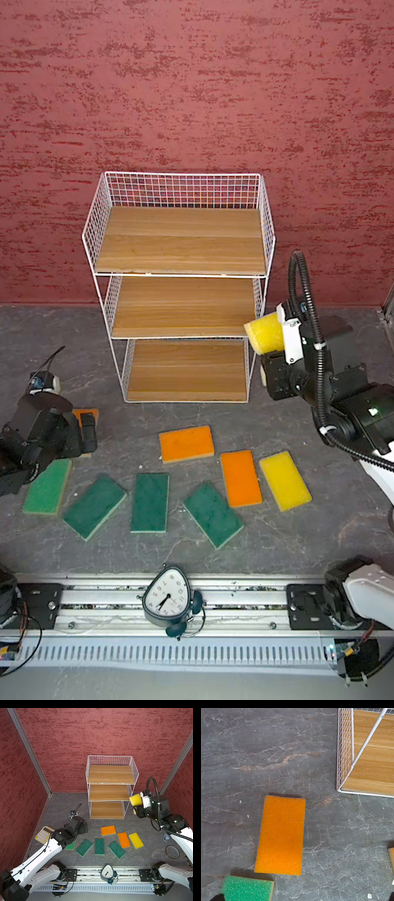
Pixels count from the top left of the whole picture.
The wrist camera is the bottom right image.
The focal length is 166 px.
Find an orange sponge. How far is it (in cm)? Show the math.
Location: (280, 836)
Edge pixels: (260, 833), (303, 836)
Size in pixels = √((303 - 260)² + (836 - 833)²) = 43 px
True size ≈ 6.8 cm
Distance from the camera = focal length × true size / size in pixels = 166 × 6.8 / 43 = 26.3 cm
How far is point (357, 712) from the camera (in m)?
0.37
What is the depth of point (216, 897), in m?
0.09
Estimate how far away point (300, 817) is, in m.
0.28
